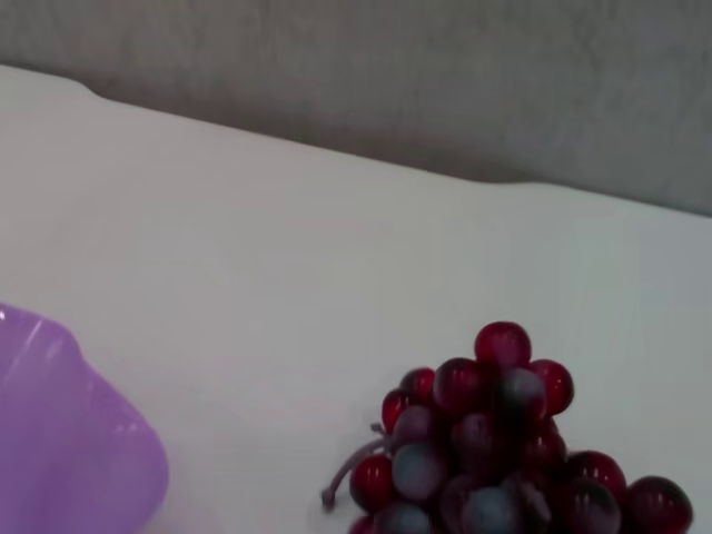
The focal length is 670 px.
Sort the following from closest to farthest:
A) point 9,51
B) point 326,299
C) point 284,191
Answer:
point 326,299
point 284,191
point 9,51

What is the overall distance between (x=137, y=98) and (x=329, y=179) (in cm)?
22.1

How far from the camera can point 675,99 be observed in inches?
17.72

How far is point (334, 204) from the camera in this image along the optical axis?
0.480 metres

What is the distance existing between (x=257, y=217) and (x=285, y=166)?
0.086m

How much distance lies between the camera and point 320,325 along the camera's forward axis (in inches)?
14.08

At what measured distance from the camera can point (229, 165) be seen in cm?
51.6

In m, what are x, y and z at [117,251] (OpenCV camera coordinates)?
(-0.144, -0.010, 0.398)

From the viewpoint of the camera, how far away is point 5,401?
0.795ft

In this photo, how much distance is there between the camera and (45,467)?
0.750ft

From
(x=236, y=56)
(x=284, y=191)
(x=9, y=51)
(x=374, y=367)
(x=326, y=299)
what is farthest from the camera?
(x=9, y=51)

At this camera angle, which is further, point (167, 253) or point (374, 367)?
point (167, 253)

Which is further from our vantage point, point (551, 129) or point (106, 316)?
point (551, 129)

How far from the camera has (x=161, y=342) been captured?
1.090 feet

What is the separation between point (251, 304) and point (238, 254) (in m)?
0.053

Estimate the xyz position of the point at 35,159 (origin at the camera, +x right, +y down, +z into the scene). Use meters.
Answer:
(-0.236, -0.078, 0.489)

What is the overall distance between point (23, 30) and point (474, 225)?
45.0 centimetres

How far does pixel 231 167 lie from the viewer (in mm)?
513

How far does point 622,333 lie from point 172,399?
0.802 feet

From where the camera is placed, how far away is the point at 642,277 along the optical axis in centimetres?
43.5

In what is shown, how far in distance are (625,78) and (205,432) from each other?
354 mm

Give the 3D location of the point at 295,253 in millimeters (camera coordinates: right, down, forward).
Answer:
(-42, -10, 419)

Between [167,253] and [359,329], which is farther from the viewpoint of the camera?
[167,253]
